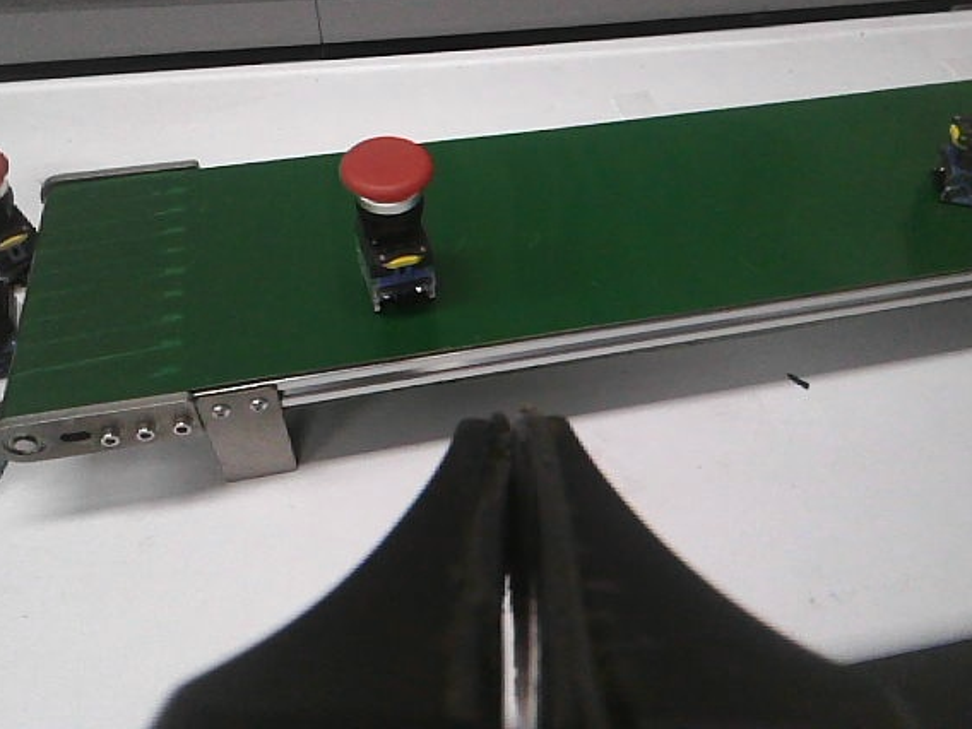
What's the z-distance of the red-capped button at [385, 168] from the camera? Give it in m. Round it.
~0.34 metres
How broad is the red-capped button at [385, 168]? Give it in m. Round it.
~0.04 metres
